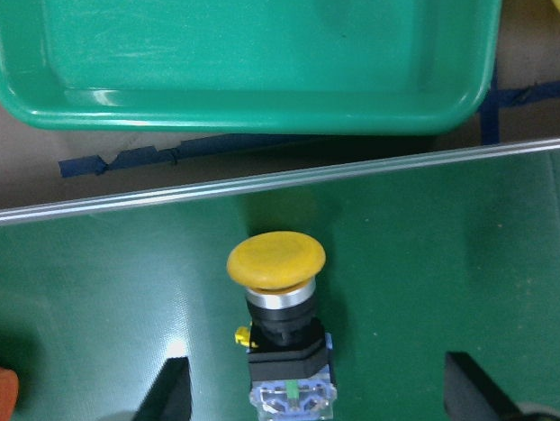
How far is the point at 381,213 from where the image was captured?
17.9cm

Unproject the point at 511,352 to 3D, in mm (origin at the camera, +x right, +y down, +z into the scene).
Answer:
(108, 66, 193)

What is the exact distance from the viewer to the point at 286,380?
17.8 centimetres

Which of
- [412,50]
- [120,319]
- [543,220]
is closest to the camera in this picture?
[543,220]

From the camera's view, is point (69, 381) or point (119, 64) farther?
point (119, 64)

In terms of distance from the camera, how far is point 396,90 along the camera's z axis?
8.99 inches

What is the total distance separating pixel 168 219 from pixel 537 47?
211 millimetres

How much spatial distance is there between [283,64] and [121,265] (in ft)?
0.435

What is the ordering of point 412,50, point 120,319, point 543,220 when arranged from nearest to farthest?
point 543,220 → point 120,319 → point 412,50

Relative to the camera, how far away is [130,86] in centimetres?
23.3

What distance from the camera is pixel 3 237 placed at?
0.615ft

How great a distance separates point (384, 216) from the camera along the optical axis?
0.179 metres

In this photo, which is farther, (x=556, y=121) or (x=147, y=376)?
(x=556, y=121)

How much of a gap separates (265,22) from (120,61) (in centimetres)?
8.2

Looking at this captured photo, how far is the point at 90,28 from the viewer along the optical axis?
226 millimetres

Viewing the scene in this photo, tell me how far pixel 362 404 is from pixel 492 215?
0.108 m

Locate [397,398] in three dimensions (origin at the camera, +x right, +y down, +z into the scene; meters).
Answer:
(0.057, 0.091, 0.201)

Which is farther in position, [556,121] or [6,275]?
[556,121]

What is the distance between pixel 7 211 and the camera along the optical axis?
0.637ft

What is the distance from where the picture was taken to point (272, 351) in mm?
173

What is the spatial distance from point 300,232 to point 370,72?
4.06 inches

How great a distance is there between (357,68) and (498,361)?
162 mm

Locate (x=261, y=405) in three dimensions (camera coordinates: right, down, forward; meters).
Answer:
(-0.008, 0.087, 0.188)
